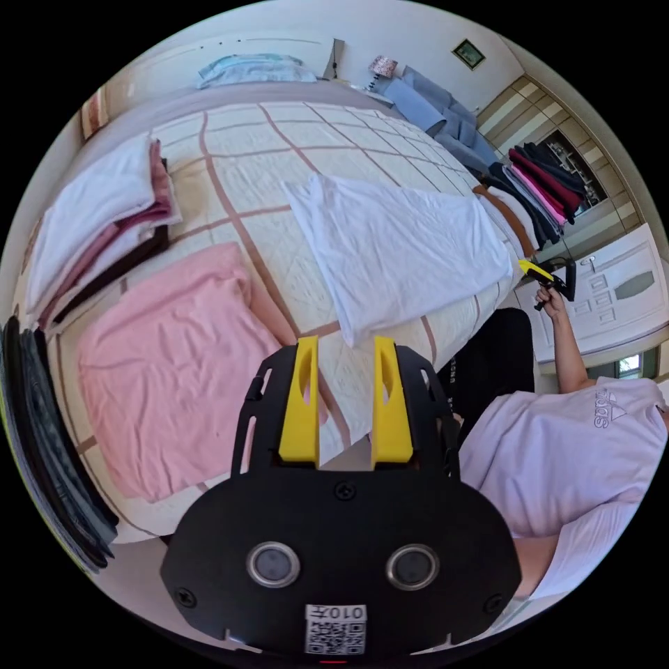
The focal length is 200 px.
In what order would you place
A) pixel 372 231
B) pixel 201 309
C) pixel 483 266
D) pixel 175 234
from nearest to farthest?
pixel 201 309 < pixel 175 234 < pixel 372 231 < pixel 483 266

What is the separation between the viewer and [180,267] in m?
0.162

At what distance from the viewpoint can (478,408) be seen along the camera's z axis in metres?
0.408

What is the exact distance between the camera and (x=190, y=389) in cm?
17.1

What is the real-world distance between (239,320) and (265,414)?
12.4 cm

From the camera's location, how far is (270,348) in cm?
18.7

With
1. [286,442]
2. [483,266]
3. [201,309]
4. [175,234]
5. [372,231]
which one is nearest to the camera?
[286,442]

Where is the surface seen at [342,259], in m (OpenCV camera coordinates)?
(0.010, -0.122, 0.279)

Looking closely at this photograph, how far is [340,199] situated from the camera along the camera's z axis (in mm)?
311

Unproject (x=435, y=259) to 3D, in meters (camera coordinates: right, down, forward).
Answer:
(0.203, -0.165, 0.346)

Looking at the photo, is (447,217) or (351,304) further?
(447,217)

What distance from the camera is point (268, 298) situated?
223 mm

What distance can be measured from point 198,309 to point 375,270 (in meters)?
0.252

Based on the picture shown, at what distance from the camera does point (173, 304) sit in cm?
16.2

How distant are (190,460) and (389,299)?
1.144ft

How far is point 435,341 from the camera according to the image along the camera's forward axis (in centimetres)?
32.3

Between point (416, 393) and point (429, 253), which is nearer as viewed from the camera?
point (416, 393)

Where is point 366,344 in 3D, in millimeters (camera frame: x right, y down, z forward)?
(42, 5, 267)

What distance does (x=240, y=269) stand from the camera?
185 millimetres

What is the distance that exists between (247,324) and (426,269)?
12.75 inches

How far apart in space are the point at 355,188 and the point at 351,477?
18.02 inches

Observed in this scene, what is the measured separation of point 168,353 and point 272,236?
207mm

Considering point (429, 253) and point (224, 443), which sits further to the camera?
point (429, 253)
